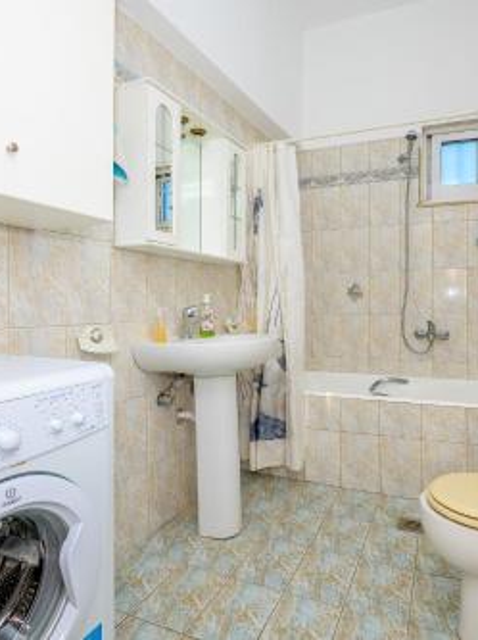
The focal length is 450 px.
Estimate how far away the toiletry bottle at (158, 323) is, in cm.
186.1
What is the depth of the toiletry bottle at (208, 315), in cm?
210.9
